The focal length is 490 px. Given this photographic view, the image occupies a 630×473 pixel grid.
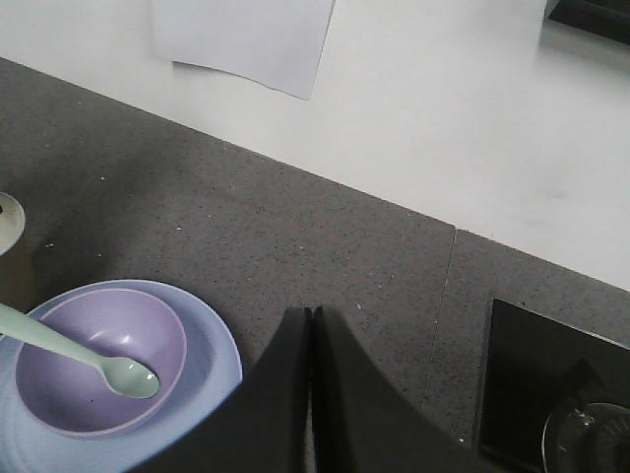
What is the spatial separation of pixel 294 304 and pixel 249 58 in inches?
12.05

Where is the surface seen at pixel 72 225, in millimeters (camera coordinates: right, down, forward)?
(-281, 6, 565)

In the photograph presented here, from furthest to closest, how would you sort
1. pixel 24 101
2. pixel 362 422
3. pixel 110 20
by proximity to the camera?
pixel 24 101 > pixel 110 20 > pixel 362 422

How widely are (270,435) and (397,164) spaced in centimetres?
59.4

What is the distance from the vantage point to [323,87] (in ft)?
1.981

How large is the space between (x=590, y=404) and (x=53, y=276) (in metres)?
0.569

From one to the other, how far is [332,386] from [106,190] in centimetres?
59.4

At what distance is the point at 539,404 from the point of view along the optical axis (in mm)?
503

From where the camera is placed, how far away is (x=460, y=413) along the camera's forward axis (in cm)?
48.7

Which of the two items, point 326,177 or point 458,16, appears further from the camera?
point 326,177

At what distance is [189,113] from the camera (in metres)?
0.706

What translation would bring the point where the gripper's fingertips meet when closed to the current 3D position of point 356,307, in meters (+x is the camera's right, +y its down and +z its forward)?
(0.046, 0.070, 0.433)

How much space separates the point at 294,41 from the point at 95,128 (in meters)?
0.316

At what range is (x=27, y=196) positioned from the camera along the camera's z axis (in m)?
0.582

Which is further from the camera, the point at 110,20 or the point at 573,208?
the point at 110,20

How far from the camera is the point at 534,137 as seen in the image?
1.818 feet

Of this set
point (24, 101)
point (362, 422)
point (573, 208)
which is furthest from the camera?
point (24, 101)

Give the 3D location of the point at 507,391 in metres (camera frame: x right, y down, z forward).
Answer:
(0.197, 0.177, 0.507)

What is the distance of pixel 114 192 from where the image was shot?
611 mm

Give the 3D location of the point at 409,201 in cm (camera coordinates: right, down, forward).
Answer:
(12.9, -2.6, 67.4)

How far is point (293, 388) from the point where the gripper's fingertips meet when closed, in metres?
0.040

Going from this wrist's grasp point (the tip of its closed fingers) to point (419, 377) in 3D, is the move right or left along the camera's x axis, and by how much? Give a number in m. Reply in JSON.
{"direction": "right", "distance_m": 0.107}

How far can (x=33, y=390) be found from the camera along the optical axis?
0.393 meters

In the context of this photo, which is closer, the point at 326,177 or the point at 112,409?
the point at 112,409

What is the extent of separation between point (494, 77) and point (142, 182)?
1.445 feet

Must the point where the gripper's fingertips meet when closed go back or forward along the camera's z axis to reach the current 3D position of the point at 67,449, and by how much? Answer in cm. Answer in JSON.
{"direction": "forward", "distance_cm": 28.0}

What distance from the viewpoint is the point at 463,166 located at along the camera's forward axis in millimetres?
608
